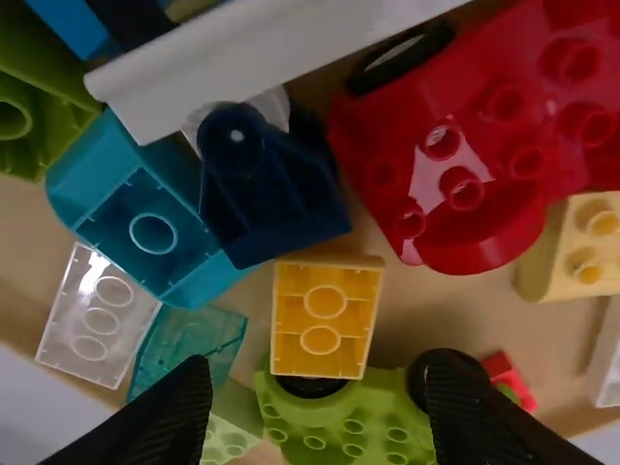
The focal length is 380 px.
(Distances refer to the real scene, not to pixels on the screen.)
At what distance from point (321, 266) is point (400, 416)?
7.3cm

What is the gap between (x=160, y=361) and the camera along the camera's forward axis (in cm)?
14.2

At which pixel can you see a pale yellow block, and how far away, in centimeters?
(581, 247), 11.0 centimeters

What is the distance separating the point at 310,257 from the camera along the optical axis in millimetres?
113

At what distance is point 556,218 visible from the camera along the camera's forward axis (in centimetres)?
10.9

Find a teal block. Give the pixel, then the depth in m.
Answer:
[146, 228], 0.102 m

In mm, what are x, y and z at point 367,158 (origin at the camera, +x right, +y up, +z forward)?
(12, 20, 96)

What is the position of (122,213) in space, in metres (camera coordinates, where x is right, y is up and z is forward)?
(-0.053, 0.006, 0.101)

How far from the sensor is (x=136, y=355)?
0.487 ft

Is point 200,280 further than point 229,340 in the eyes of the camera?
No

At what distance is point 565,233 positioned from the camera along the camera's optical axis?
0.354 ft

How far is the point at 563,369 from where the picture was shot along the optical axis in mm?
166

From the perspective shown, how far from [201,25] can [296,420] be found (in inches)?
5.27

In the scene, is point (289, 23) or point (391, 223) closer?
point (289, 23)

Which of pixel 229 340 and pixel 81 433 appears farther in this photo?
pixel 81 433

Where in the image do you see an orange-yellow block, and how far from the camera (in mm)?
(325,318), 121 mm

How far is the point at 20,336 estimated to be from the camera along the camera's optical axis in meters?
0.151

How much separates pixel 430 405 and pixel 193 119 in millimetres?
86

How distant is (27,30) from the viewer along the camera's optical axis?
0.078 metres

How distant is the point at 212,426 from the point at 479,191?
134 mm
